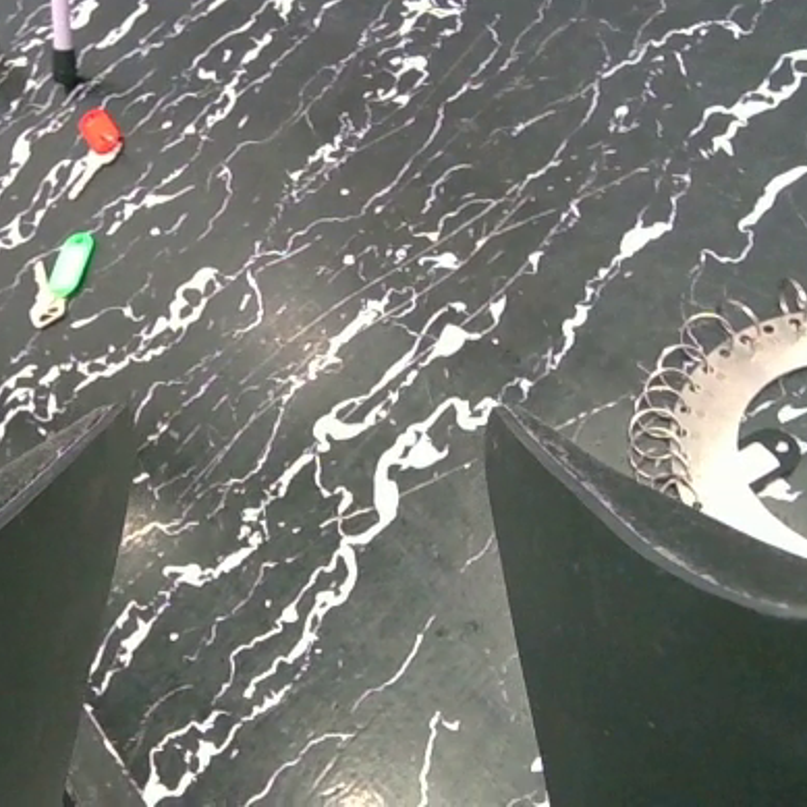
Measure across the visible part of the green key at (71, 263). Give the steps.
Actual size ≈ 4.7 cm
Edge pixels: (57, 294), (86, 232)
Apparent size = √((86 − 57)² + (294 − 232)²) = 68 px
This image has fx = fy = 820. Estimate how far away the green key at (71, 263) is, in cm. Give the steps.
Distance from the camera = focal length × actual size ÷ apparent size = 820 × 4.7 ÷ 68 = 56.7 cm
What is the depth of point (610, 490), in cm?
10.0
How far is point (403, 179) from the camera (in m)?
0.480
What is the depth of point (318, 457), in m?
0.413
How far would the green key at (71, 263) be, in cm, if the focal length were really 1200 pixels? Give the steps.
Distance from the camera = focal length × actual size ÷ apparent size = 1200 × 4.7 ÷ 68 = 82.9 cm
